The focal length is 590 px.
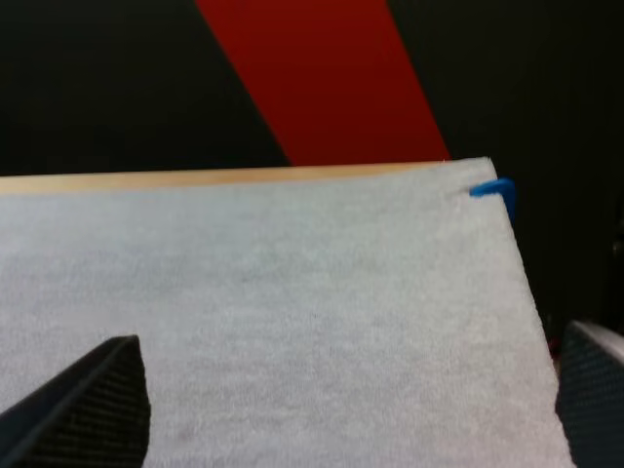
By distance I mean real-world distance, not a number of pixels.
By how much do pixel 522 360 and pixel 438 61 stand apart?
606mm

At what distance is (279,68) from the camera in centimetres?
101.7

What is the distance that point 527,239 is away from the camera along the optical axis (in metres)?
1.167

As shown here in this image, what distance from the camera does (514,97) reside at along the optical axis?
39.57 inches

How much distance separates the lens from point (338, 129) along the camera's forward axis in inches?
42.65

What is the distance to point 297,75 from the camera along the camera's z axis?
40.24 inches

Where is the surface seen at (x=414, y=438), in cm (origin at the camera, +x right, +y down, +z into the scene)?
(7.7, 15.7, 47.9)

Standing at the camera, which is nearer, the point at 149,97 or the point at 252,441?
the point at 252,441

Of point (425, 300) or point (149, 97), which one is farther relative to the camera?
point (149, 97)

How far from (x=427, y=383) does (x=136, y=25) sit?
0.788m

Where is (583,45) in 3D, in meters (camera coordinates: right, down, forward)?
(0.415, -0.311, 0.940)

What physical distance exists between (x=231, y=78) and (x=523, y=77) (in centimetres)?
49.1

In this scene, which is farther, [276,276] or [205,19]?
[205,19]

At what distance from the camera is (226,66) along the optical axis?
1.026 metres

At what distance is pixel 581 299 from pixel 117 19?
3.346 ft

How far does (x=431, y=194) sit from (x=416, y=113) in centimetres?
35.7

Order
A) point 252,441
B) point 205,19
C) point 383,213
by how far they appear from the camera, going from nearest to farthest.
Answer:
point 252,441, point 383,213, point 205,19

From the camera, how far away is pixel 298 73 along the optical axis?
1.021 metres

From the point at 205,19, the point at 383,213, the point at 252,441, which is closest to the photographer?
the point at 252,441

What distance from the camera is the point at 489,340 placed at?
55.1 centimetres

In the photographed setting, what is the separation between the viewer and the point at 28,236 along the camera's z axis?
732mm

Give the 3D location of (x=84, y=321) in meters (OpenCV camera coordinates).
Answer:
(-0.240, 0.080, 0.612)

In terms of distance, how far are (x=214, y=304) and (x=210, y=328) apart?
33 mm
